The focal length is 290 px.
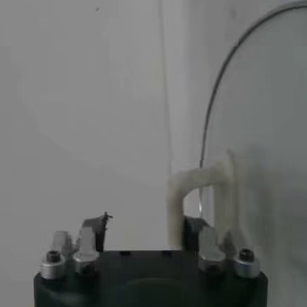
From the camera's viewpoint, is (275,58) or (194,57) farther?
(194,57)

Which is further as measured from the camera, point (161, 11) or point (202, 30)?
point (161, 11)

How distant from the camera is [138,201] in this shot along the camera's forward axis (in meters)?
0.53

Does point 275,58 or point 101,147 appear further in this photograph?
point 101,147

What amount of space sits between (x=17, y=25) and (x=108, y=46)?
17.3 centimetres

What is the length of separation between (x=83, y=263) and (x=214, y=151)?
0.21m

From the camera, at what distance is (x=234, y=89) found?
0.878ft

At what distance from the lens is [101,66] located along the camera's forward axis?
54.1cm

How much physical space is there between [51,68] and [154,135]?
8.94 inches

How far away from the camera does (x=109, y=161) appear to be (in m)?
0.53

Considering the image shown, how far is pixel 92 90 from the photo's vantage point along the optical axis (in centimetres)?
53.4

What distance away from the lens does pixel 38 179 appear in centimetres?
50.6

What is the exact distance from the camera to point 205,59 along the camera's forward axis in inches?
13.29

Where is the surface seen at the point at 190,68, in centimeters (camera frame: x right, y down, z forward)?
(4.8, -11.2, 39.3)

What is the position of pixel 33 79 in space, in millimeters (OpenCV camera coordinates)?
(-221, -135, 518)

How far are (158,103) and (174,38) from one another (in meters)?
0.12

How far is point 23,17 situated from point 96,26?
13.6 centimetres

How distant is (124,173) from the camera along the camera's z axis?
1.748 feet

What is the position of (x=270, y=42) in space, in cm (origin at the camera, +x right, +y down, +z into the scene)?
(8.0, -7.6, 20.7)

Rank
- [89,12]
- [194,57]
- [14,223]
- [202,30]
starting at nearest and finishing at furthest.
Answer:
1. [202,30]
2. [194,57]
3. [14,223]
4. [89,12]

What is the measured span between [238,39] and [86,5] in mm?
398

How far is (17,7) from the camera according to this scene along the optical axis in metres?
0.52

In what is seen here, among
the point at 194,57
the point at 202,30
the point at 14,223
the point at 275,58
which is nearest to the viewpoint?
the point at 275,58
